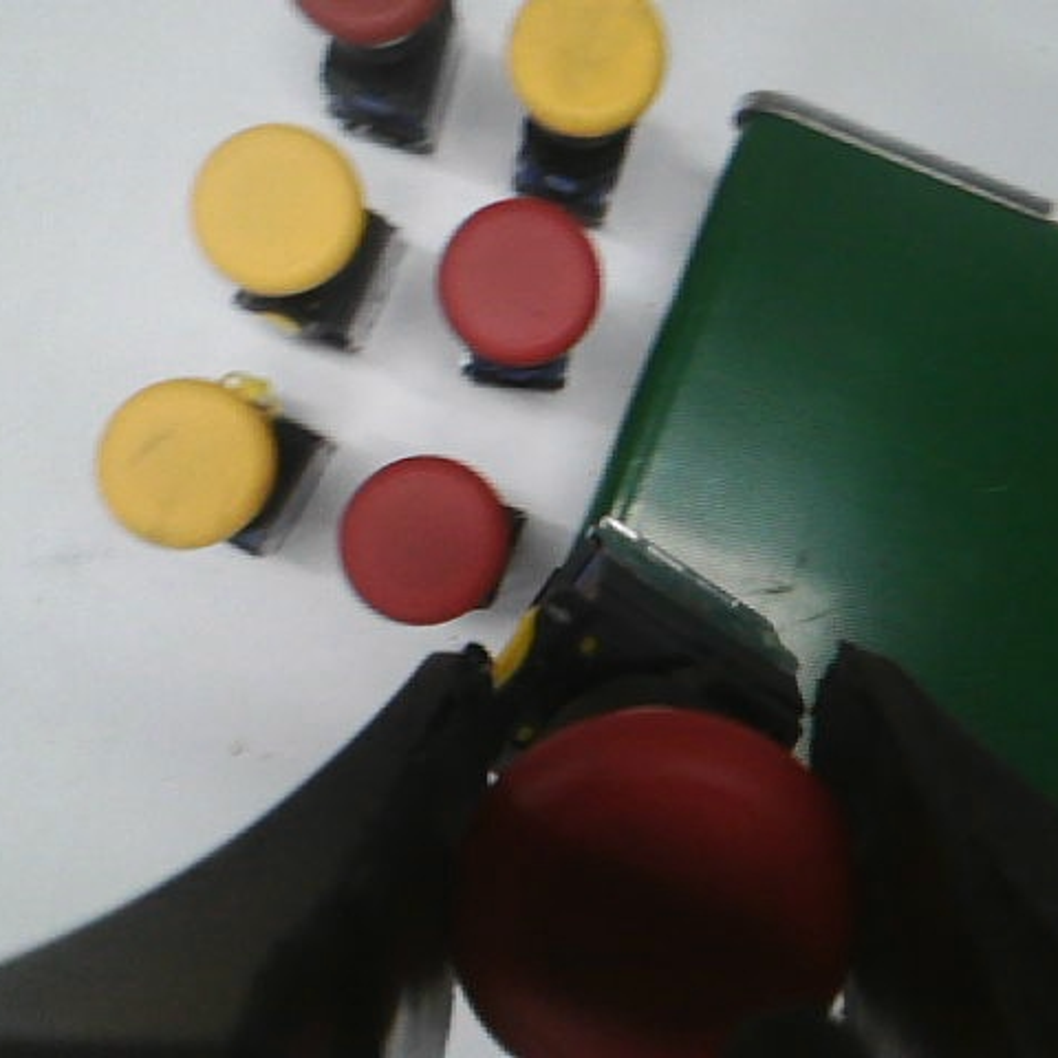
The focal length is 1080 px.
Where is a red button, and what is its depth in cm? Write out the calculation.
Pixel: (655, 871)
Edges: (463, 882), (847, 882)
Span in the image = 847 - 463 = 384 px
Physical span ≈ 3.5 cm
Depth = focal length · physical span / span in the image = 1080 · 3.5 / 384 = 9.8 cm
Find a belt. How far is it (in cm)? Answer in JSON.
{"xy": [1008, 554], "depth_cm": 26.2}
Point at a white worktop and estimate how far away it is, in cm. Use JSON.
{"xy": [82, 706], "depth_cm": 30.7}
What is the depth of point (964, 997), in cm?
8.0
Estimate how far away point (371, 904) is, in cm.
7.9
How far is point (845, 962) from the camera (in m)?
0.101
